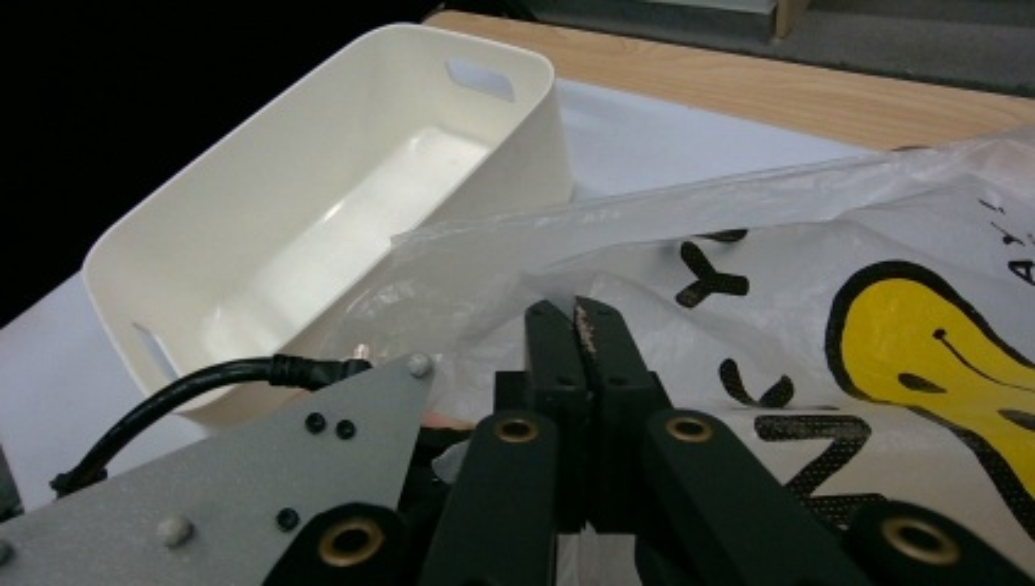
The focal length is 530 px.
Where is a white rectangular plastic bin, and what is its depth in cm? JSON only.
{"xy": [408, 140], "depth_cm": 45.7}
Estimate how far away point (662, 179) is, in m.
0.357
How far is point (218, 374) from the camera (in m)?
0.151
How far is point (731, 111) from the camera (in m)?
0.401
